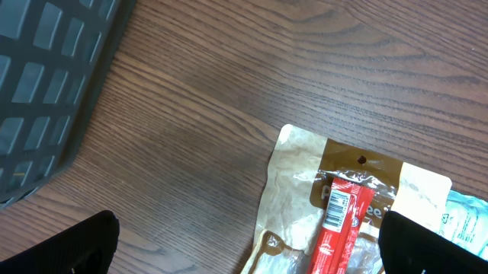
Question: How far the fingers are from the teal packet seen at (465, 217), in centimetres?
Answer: 23.2 cm

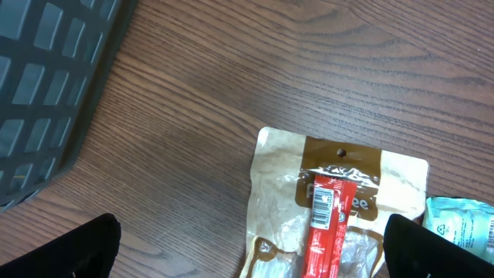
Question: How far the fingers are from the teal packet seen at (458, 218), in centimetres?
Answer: 22.3 cm

